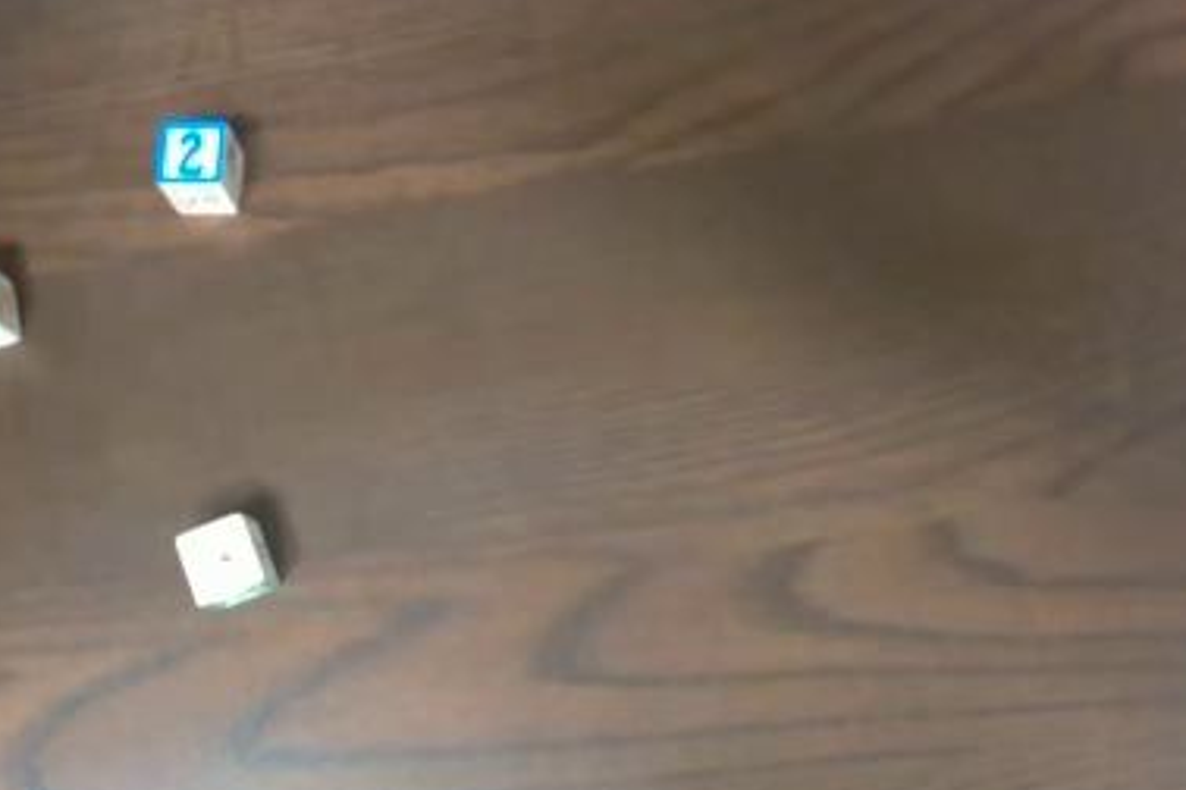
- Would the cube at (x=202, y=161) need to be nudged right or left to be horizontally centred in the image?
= right
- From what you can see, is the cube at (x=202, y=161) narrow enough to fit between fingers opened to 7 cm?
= yes
